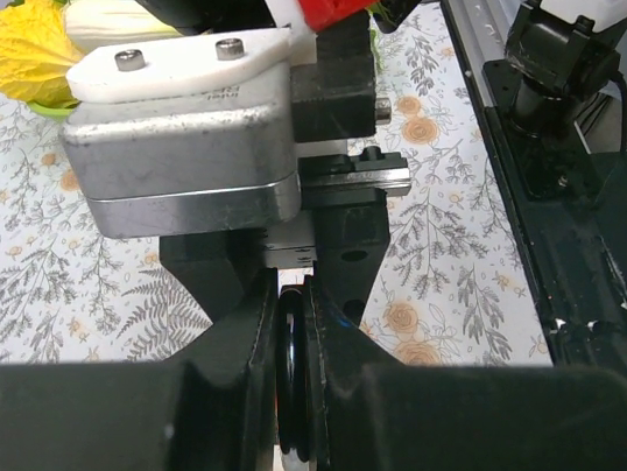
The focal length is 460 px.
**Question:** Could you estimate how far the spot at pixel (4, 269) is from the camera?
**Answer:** approx. 0.474 meters

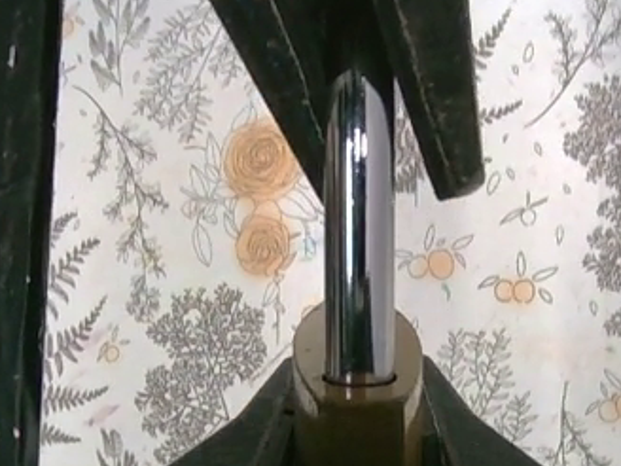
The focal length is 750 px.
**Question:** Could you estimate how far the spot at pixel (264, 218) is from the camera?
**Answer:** approx. 0.346 meters

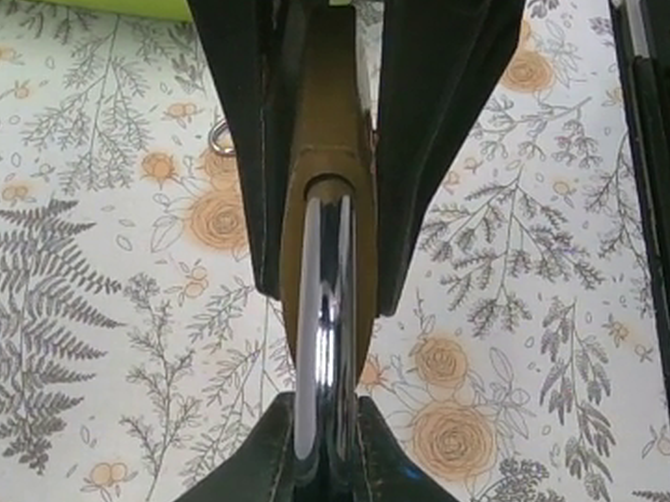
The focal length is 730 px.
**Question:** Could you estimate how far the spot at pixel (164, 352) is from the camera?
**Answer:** approx. 0.362 meters

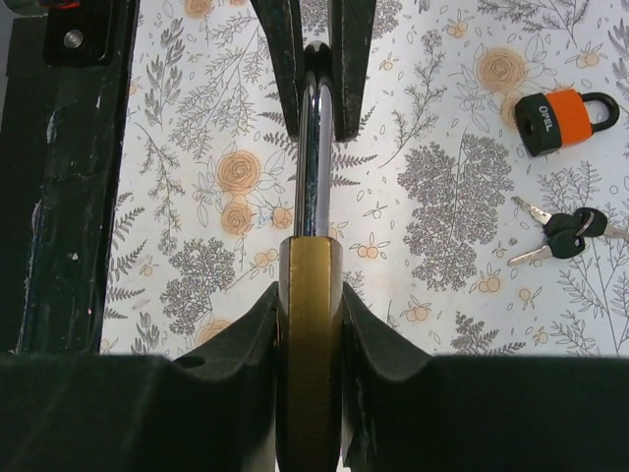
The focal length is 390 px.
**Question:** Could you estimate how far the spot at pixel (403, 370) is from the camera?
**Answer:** approx. 0.069 meters

